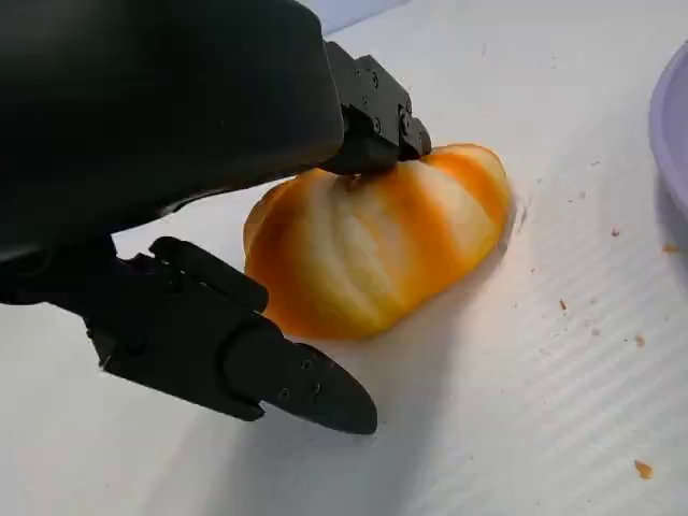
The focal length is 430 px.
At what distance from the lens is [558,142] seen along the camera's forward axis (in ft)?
0.616

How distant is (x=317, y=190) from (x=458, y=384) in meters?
0.080

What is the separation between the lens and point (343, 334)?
156 mm

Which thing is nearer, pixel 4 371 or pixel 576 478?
pixel 576 478

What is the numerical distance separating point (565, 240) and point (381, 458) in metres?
0.099

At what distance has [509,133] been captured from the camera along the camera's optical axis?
0.209 m

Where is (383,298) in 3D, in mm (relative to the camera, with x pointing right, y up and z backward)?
(12, -14, -149)

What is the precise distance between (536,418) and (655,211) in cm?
8.6

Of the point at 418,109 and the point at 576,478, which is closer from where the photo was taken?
the point at 576,478

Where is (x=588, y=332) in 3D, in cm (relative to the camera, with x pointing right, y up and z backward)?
(7.2, -2.2, -12.7)

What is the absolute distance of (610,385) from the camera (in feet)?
0.374

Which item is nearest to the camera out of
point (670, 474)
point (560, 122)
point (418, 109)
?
point (670, 474)

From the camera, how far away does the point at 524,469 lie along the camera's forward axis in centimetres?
10.9

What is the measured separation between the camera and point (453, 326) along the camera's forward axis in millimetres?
150

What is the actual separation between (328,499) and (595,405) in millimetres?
81

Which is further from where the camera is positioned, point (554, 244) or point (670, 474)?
point (554, 244)

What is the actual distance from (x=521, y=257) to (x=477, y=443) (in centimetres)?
7.0

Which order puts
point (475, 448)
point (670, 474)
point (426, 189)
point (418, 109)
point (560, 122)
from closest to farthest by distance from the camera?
1. point (670, 474)
2. point (475, 448)
3. point (426, 189)
4. point (560, 122)
5. point (418, 109)

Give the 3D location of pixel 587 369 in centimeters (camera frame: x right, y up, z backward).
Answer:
(6.8, -3.1, -12.0)

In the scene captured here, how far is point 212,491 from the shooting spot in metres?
0.148

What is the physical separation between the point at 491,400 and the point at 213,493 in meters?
0.101

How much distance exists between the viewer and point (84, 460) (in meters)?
0.187

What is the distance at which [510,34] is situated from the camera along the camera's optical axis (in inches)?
11.18
